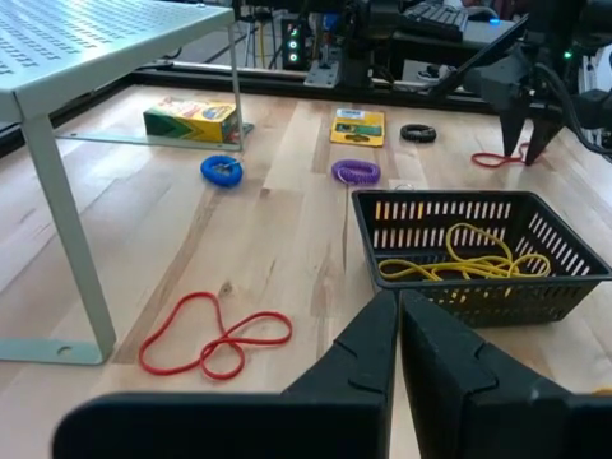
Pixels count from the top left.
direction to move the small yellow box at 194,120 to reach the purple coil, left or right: right
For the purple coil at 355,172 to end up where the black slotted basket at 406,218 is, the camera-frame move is 4cm right, 6cm down and 13cm back.
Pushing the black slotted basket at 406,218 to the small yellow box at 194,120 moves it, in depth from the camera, farther
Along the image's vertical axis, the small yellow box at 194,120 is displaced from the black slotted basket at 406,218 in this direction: up.
